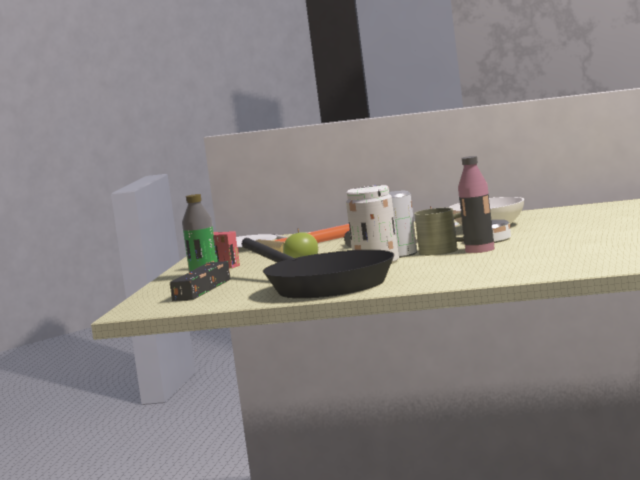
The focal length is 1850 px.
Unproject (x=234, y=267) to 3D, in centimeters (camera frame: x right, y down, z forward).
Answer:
(-17.1, 5.5, 368.9)

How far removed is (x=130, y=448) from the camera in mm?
5328

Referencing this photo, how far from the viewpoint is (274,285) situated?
3.287 meters

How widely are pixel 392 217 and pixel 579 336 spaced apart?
0.824 m

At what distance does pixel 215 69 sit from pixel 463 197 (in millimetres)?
4352

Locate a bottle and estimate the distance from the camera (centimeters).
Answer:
(475, 208), 347.5 centimeters

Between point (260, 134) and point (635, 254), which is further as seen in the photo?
point (260, 134)

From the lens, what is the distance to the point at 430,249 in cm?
352.7

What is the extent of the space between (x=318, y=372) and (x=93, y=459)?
1.229 meters

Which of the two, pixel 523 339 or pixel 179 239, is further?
pixel 179 239

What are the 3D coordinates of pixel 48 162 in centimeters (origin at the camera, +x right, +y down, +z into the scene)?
(-105.6, -30.1, 719.4)

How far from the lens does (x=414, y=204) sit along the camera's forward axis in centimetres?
415.1

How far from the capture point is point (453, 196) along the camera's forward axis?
4.132 metres

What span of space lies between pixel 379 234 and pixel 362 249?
0.211ft

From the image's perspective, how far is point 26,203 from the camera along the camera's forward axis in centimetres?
713.3

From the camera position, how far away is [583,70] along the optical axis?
464.6cm

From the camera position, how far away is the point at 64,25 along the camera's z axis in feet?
23.710

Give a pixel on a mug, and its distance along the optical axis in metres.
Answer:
(436, 231), 3.519 metres

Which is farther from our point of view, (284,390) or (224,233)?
(284,390)
